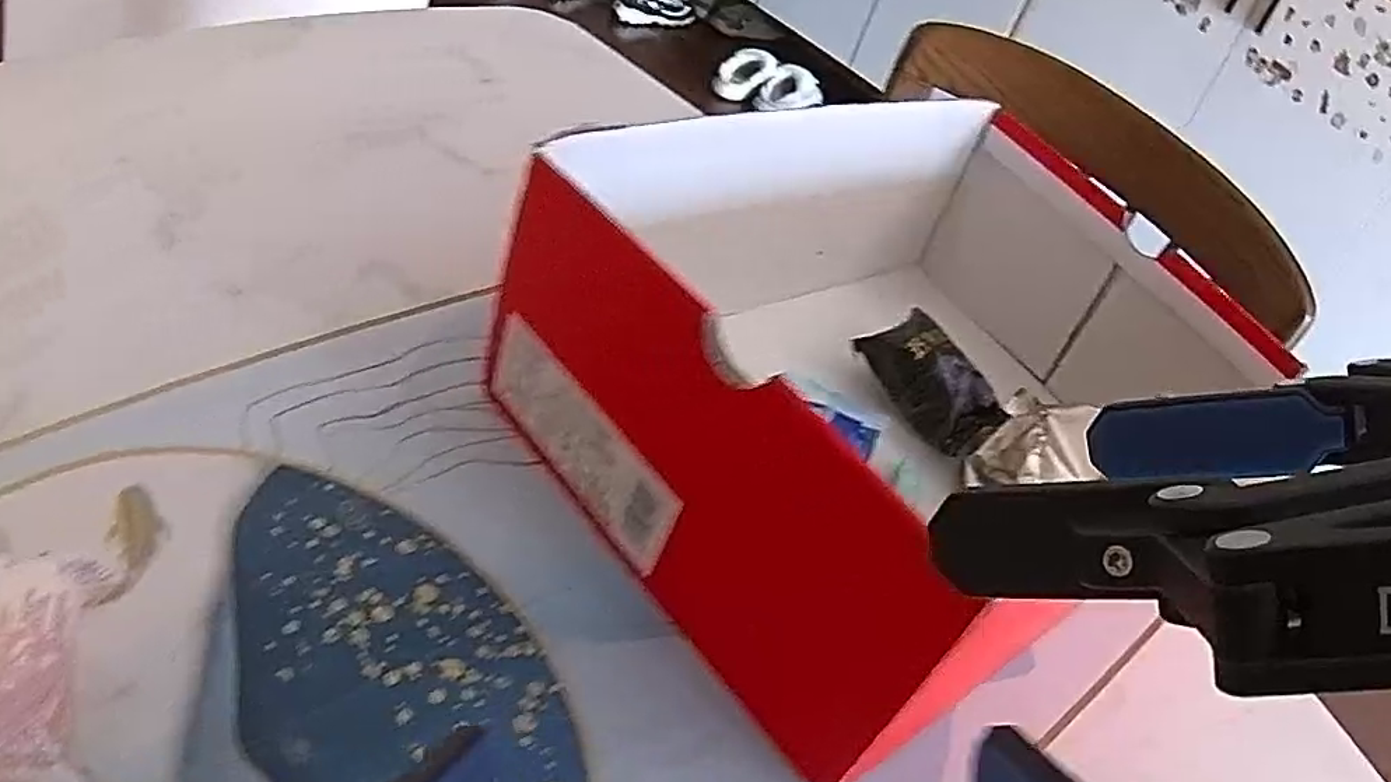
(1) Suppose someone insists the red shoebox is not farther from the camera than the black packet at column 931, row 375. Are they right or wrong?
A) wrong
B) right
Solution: B) right
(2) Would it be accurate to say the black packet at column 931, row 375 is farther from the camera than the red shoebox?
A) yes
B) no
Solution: A) yes
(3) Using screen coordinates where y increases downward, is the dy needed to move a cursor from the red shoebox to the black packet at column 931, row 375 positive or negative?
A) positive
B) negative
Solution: B) negative
